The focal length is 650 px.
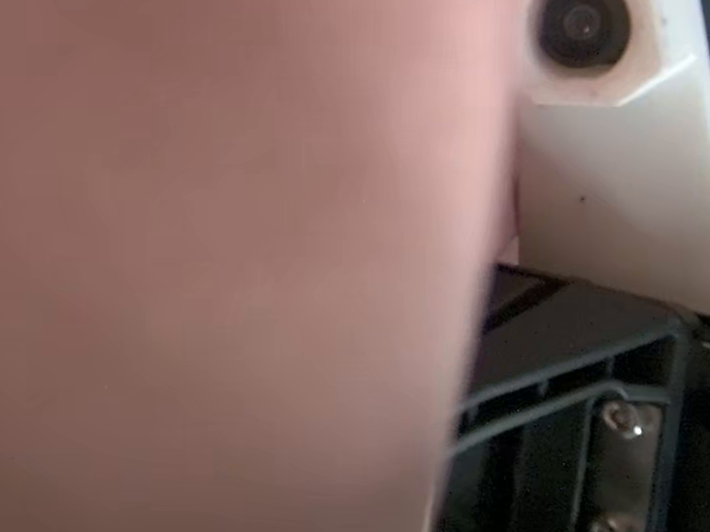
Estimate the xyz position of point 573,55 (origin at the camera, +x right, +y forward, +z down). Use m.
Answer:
(0.045, 0.150, -0.044)

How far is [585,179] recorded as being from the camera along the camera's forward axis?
0.163 metres

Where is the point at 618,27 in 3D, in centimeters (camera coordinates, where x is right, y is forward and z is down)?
(5.2, 14.4, -4.7)

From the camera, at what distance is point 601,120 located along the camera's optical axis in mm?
156

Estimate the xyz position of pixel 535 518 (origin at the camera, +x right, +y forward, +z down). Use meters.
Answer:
(0.032, 0.146, 0.044)

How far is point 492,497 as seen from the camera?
14.6cm

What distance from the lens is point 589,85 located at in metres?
0.148

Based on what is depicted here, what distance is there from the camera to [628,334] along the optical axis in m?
0.136

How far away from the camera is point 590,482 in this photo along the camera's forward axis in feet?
0.479

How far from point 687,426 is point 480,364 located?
1.96 inches

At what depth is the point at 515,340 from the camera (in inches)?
5.19

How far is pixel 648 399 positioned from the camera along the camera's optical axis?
141mm

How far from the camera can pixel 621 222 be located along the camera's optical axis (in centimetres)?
16.3
